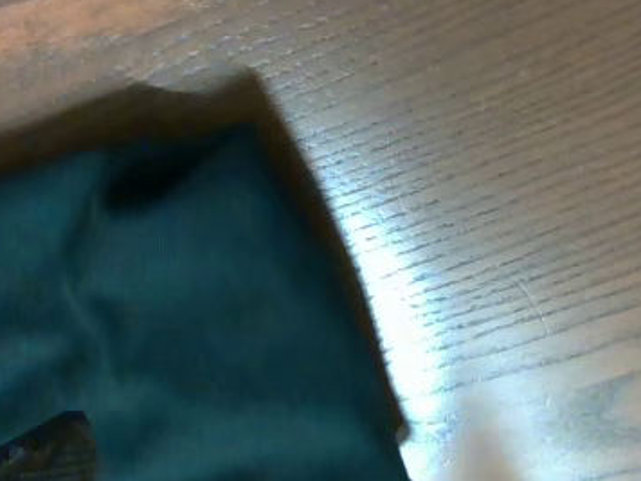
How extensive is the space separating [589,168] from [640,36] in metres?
0.043

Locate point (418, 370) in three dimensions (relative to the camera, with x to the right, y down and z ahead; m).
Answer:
(0.039, 0.051, 0.225)

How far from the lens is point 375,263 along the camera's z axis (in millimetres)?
207

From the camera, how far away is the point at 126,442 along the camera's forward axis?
24.1 centimetres

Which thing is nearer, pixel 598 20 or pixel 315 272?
pixel 598 20

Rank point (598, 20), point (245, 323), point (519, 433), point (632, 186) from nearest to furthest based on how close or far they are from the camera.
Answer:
point (598, 20) → point (632, 186) → point (245, 323) → point (519, 433)

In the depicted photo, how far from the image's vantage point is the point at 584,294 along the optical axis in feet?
0.680

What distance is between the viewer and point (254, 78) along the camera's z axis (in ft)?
0.598

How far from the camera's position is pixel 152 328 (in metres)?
0.219

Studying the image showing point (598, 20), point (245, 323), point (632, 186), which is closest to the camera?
point (598, 20)

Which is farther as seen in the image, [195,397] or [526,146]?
[195,397]

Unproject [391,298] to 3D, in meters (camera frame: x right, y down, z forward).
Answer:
(0.026, 0.021, 0.212)

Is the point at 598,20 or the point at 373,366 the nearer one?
the point at 598,20

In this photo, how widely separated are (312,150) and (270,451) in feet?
0.419

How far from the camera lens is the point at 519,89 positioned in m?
0.178

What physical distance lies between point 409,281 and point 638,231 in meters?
0.083

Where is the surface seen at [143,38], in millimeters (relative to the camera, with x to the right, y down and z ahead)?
(-52, -60, 180)

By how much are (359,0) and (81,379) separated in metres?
0.169

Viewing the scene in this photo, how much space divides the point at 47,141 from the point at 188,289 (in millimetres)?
65

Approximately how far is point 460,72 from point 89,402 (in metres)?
0.183

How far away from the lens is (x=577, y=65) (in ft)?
0.571

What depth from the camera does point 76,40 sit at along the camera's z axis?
0.181 metres

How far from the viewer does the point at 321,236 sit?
0.204m
